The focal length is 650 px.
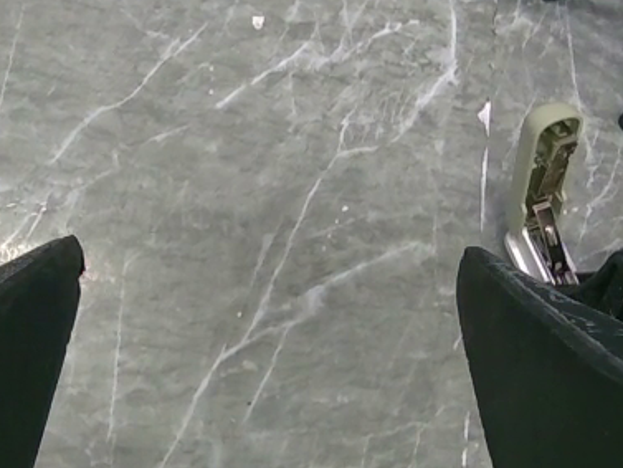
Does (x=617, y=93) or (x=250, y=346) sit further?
(x=617, y=93)

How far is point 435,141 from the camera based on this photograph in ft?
1.465

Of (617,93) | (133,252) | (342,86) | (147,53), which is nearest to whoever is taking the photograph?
(133,252)

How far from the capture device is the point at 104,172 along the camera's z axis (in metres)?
0.365

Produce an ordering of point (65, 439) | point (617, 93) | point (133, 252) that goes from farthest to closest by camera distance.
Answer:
point (617, 93) → point (133, 252) → point (65, 439)

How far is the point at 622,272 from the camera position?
12.76 inches

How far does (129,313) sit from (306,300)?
104 millimetres

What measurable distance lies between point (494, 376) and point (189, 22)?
1.108 feet

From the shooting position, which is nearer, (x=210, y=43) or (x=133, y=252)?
(x=133, y=252)

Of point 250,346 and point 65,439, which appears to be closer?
point 65,439

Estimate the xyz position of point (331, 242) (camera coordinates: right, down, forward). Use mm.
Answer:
(12, 5, 406)

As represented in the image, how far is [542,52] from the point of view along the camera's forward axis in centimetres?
49.7

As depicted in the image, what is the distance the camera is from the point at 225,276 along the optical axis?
1.243ft

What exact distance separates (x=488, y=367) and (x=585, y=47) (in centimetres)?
46.4

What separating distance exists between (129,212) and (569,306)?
0.974 feet

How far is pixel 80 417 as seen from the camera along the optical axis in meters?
0.339

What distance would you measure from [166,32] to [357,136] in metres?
0.140

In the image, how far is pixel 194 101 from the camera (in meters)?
0.391

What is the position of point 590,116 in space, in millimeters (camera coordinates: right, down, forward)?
(217, -91, 500)

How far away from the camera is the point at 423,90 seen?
1.481ft

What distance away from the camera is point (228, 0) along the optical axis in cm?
41.2

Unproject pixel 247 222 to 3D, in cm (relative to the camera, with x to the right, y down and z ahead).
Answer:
(-3.9, -0.7, 38.9)

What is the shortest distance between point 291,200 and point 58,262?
0.271 metres
